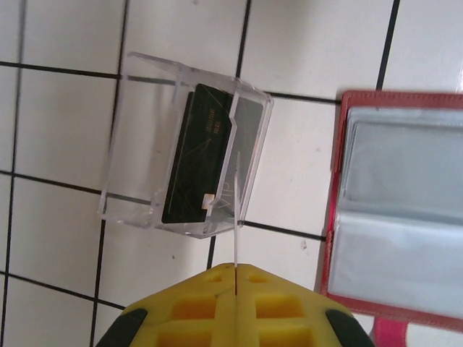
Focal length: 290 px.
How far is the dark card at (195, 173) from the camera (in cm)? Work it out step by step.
Physical span ≈ 8.9 cm
Endpoints: (185, 222), (214, 88)
Span in pixels = √((214 − 185)² + (222 − 88)²) = 137 px
Distance from the camera = focal length × physical span / span in pixels = 290 × 8.9 / 137 = 18.8 cm
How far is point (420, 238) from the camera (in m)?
0.191
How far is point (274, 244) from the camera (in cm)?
22.1
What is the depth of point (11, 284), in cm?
27.6
